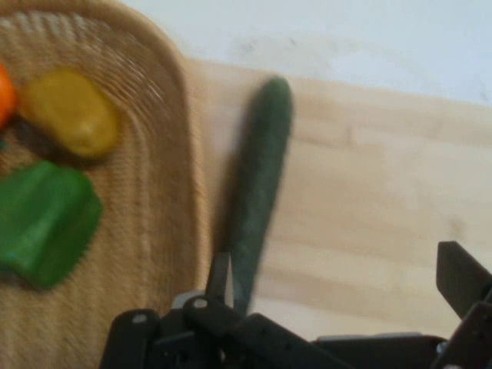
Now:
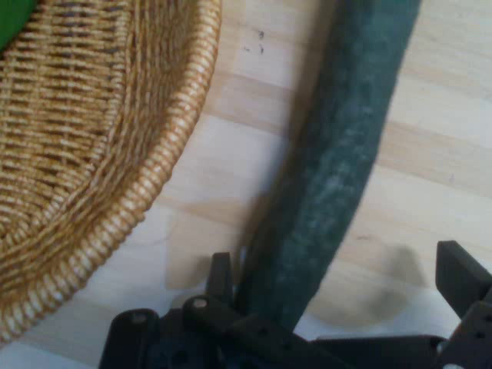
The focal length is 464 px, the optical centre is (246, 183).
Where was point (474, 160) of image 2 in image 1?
[371, 297]
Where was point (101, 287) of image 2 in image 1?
out of view
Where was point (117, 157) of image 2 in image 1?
hidden
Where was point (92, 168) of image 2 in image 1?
hidden
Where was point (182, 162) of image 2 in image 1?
hidden
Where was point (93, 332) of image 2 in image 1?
out of view
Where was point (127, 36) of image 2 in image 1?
[150, 246]
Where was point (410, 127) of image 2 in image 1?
[330, 281]
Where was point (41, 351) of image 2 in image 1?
out of view
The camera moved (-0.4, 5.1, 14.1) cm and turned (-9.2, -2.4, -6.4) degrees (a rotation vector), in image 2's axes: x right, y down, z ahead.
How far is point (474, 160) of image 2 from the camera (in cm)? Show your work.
Match in image 1: (371, 297)
Lens distortion: small
Without the rotation = (371, 297) rotated by (9.2, 2.4, 6.4) degrees = (379, 235)
Parallax in x = 379 - 474 = -95 px
Pixels from centre = 379 - 246 = 133 px
Depth = (focal length * move right - pixels from centre * move ahead) / parallax = (464 * (-0.4) - 133 * 14.1) / (-95) = (-185.6 - 1875.3) / (-95) = -2060.9 / (-95) = 21.7 cm
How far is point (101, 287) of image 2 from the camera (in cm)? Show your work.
Match in image 1: out of view, so can't triangulate
Estimated depth ~ 19.8 cm
